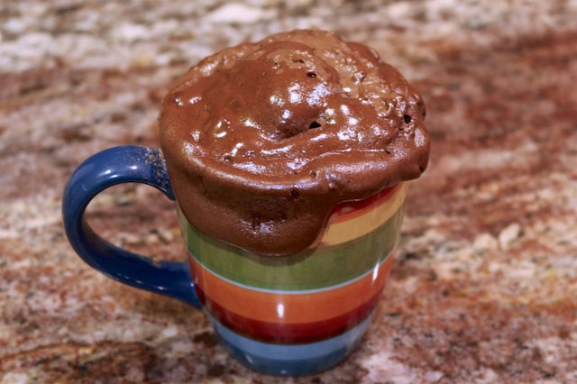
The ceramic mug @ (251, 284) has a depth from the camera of fifteen inches.
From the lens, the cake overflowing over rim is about fifteen inches away.
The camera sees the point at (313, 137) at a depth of fourteen inches.
